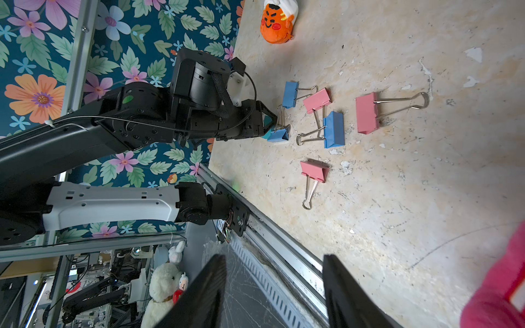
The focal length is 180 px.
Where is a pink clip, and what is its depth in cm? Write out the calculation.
Pixel: (318, 100)
Edges: (306, 107), (328, 95)
Size in pixels = sqrt((328 - 306)**2 + (107 - 95)**2) = 25 px
Physical size ~ 4.4 cm
Distance = focal length * physical size / size in pixels = 180 * 4.4 / 25 = 31.7 cm
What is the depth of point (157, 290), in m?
0.644
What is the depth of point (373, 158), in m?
0.256
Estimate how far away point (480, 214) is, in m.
0.176
